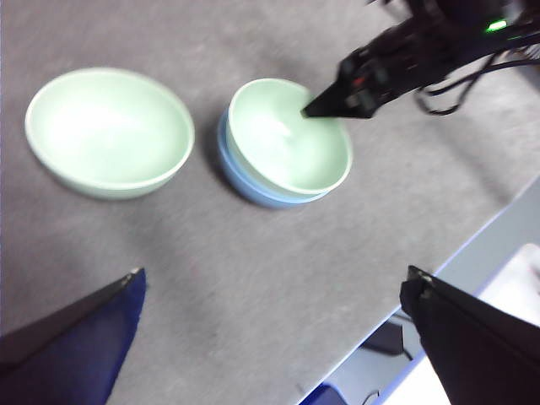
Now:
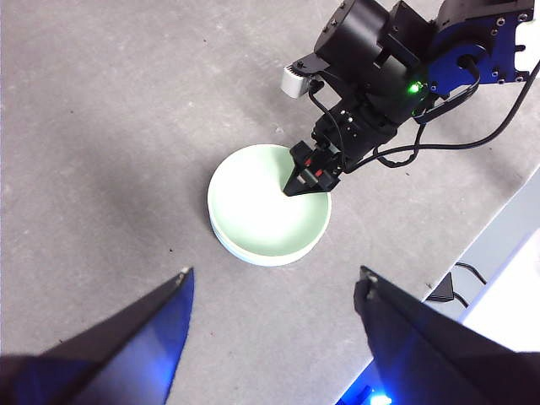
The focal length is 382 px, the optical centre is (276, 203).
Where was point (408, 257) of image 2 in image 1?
[409, 240]
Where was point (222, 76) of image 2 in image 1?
[237, 37]
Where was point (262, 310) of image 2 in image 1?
[255, 256]
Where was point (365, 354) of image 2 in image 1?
[365, 325]
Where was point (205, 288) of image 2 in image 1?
[192, 219]
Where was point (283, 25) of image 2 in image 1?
[299, 16]
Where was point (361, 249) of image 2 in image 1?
[363, 221]
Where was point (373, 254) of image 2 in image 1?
[375, 229]
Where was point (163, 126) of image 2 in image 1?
[169, 59]
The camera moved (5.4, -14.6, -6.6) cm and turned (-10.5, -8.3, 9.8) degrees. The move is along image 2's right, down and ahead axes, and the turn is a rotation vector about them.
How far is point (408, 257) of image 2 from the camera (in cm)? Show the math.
Match in image 1: (409, 240)
Lens distortion: small
With the camera's turn undone = (409, 240) rotated by (10.5, 8.3, -9.8) degrees = (474, 140)
Disparity in y = 140 - 257 = -117 px
Pixels from centre = 140 - 203 = -63 px
Depth = (focal length · move down - pixels from centre · move ahead) / disparity = (382 · (-14.6) - (-63) · (-6.6)) / (-117) = (-5577.2 - 415.8) / (-117) = -5993 / (-117) = 51.2 cm
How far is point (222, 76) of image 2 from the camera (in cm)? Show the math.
Match in image 1: (237, 37)
Lens distortion: small
With the camera's turn undone = (237, 37) rotated by (10.5, 8.3, -9.8) degrees = (255, -46)
Disparity in y = -46 - 76 = -122 px
Pixels from centre = -46 - 203 = -249 px
Depth = (focal length · move down - pixels from centre · move ahead) / disparity = (382 · (-14.6) - (-249) · (-6.6)) / (-122) = (-5577.2 - 1643.4) / (-122) = -7220.6 / (-122) = 59.2 cm
